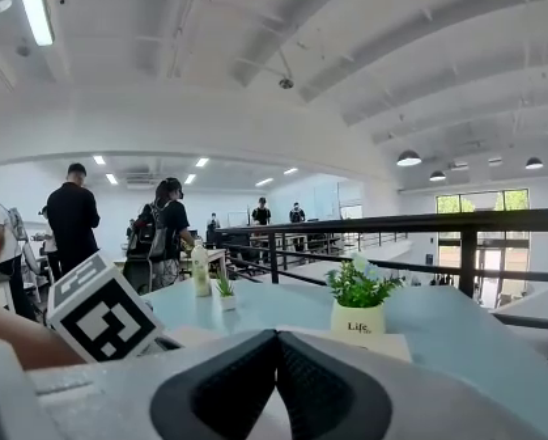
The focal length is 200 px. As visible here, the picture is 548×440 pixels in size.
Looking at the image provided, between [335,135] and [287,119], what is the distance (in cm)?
128.2

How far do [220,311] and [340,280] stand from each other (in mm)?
392

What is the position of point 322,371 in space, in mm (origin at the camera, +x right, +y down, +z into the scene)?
(19, 60, 64)

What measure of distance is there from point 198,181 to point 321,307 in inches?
198.33

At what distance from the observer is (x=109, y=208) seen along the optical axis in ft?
14.326

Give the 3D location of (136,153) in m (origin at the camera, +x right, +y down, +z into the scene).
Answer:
(-1.979, -0.986, 2.519)

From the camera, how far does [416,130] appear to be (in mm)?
3849

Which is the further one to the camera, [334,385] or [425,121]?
[425,121]

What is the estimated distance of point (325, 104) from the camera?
388.2cm

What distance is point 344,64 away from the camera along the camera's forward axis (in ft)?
9.454

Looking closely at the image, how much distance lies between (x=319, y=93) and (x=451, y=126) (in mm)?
3079

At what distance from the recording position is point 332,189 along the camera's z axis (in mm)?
5277

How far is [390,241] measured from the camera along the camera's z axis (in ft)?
17.059

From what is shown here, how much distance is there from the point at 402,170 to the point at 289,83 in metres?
4.454

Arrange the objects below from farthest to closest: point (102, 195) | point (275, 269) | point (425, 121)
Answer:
point (102, 195)
point (425, 121)
point (275, 269)

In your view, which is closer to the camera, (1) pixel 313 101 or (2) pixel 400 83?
(2) pixel 400 83

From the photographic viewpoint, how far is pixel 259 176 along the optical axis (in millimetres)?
5252

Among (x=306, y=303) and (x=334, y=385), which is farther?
(x=306, y=303)

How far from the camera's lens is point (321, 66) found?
294.8 centimetres

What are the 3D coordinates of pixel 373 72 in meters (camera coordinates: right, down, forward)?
(1.719, -2.650, 2.893)

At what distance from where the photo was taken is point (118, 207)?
4.491 meters

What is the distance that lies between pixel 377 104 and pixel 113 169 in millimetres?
6381

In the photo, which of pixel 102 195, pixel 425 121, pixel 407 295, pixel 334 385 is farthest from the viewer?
pixel 102 195
